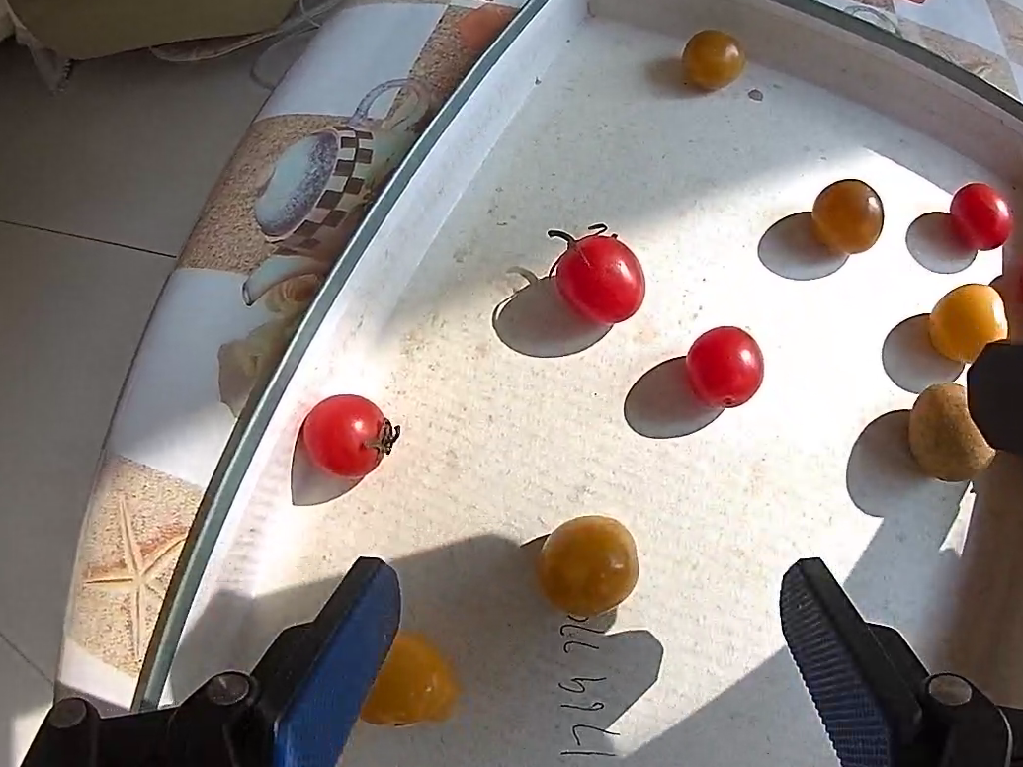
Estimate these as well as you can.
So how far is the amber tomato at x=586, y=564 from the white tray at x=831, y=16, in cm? Around 19.4 cm.
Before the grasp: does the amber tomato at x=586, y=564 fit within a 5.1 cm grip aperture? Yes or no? Yes.
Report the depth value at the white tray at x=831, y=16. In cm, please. Around 16.9 cm.
